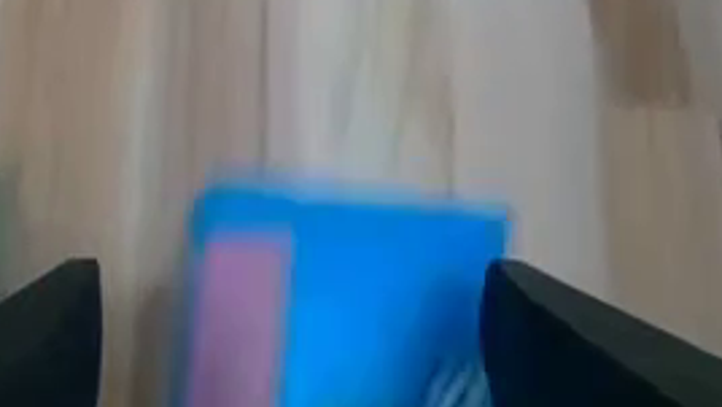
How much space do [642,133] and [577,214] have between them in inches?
1.32

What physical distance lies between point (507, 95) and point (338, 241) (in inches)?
6.34

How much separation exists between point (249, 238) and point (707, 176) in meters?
0.200

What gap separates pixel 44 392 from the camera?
0.077m

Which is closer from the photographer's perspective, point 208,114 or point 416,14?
point 208,114

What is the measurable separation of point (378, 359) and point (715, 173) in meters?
0.194

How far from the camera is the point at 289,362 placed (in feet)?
0.358

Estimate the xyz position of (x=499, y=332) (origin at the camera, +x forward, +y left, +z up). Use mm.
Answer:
(105, -15, -15)

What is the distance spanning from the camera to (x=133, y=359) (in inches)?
8.71

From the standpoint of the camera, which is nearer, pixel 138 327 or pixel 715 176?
pixel 138 327

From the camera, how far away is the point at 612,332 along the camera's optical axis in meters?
0.089

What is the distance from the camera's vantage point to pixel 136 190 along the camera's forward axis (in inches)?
9.05

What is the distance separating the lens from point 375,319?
113 millimetres

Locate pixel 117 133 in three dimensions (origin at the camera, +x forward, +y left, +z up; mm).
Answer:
(232, 67, 19)

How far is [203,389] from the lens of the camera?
0.349ft

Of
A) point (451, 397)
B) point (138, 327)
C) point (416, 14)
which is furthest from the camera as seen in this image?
point (416, 14)

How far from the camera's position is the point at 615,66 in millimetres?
275

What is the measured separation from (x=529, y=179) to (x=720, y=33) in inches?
3.19

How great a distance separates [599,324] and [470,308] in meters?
0.027

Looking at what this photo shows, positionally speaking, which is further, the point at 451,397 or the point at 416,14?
the point at 416,14

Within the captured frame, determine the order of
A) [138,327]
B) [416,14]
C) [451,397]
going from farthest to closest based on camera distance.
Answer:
1. [416,14]
2. [138,327]
3. [451,397]

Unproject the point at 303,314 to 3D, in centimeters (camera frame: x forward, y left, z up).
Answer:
(11.1, 0.8, -1.4)

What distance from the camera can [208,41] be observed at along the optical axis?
244mm
